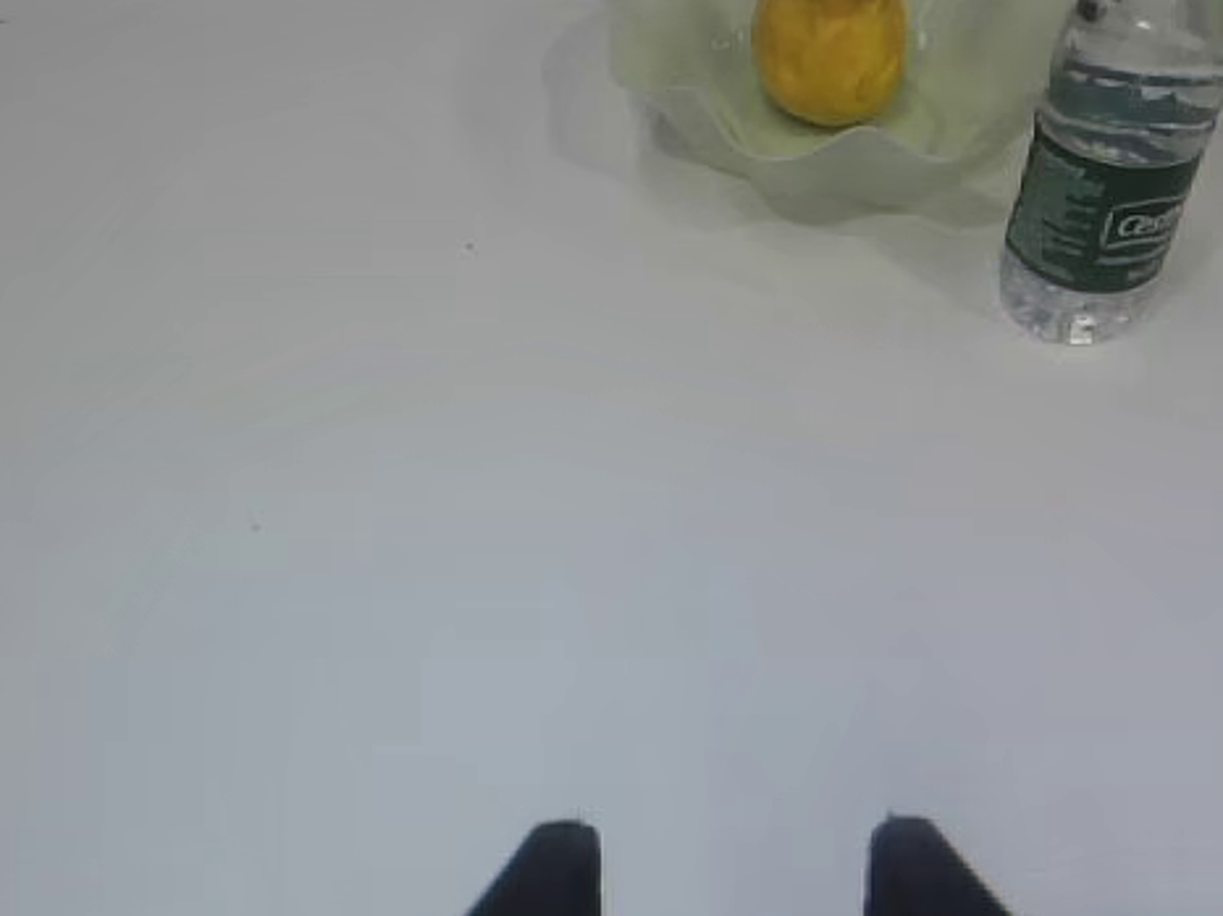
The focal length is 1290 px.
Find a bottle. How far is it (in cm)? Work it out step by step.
Position in the image: (1121, 171)
Edge pixels: (1031, 127), (1194, 180)
Size in the image = √((1194 - 1031)² + (180 - 127)²) = 171 px
Physical size ≈ 5.8 cm
Depth = focal length · physical size / size in the image = 1290 · 5.8 / 171 = 43.8 cm
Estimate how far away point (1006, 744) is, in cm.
38.5
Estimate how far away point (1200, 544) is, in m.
0.44
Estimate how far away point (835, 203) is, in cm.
55.2
